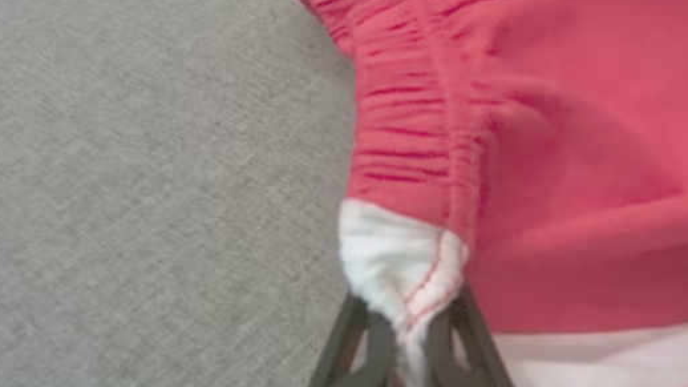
Range to the point at (254, 363)? Report lengths in centimeters. Digits only.
13.3

For this image, is the camera closer to the point at (258, 176) or not, when compared with the point at (168, 339)?
No

How far does the camera sit from the point at (575, 89)? Report lengths in centimeters. Digits only.
13.2

How far away from the viewer does the point at (328, 136) sit? Report lengths in centimeters. Digits only.
17.2

Please verify whether the lens is less than 30 centimeters from the point at (170, 334).
Yes

If I'm looking through this camera, how far away is the point at (89, 353)? Report lengths in centimeters. Digits only.
13.9

Estimate, in the real 3D scene, the distance from the point at (328, 136) to the point at (254, 363). Report lengths in centimeters. Digits only.
6.5

